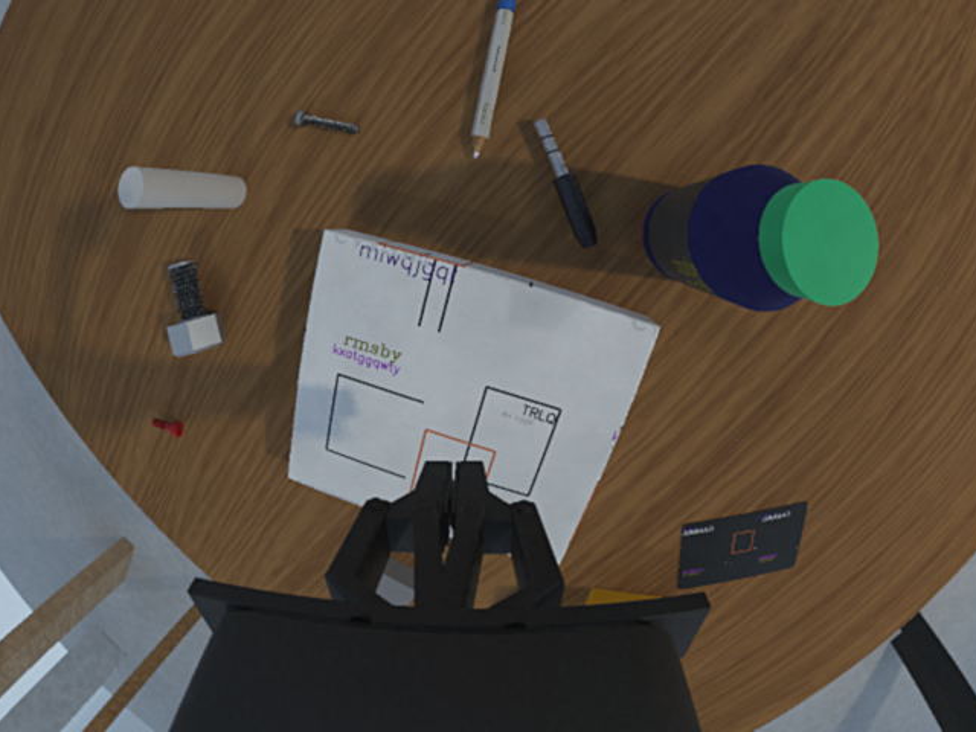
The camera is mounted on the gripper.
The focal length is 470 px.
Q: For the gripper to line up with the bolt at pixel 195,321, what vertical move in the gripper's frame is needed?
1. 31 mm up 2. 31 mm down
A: 1. 31 mm up
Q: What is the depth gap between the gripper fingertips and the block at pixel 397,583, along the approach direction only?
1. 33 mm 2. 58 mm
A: 2. 58 mm
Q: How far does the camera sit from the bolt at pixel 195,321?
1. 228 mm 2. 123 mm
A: 1. 228 mm
